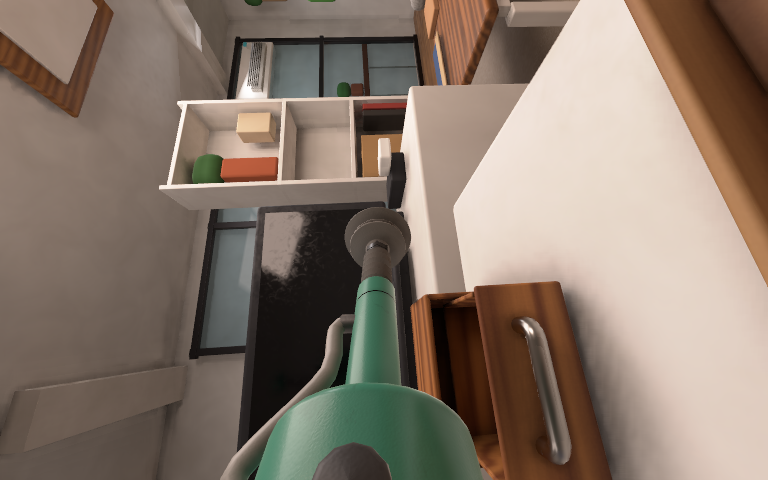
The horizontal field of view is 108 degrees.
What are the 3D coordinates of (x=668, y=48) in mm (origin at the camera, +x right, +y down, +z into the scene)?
(132, -89, 130)

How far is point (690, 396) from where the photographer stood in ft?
0.53

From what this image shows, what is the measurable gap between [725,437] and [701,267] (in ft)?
0.29

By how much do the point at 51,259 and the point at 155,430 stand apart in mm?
1777

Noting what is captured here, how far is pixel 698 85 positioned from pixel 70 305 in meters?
2.90

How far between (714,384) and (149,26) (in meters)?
4.16

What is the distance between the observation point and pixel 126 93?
242.1cm

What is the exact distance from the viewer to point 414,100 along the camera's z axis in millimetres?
1035

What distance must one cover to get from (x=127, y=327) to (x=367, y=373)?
3.14 m

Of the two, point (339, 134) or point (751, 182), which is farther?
point (339, 134)

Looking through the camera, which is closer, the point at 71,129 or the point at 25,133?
the point at 25,133

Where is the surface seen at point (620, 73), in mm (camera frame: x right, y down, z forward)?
(164, -115, 195)

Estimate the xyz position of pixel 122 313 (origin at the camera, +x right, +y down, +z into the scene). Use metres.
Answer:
(-2.116, 0.595, 2.275)

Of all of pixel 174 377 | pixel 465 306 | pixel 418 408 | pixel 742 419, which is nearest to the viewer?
pixel 418 408

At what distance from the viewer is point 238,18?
14.453 feet

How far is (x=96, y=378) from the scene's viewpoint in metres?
2.04

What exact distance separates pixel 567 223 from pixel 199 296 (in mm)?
3410

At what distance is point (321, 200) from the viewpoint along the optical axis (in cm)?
196.4

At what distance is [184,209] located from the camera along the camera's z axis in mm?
3110

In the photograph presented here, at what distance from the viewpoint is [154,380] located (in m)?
2.39

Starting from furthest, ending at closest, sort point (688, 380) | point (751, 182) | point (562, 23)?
point (562, 23) > point (688, 380) > point (751, 182)

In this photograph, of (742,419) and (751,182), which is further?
(742,419)

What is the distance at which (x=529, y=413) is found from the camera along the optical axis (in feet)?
0.72
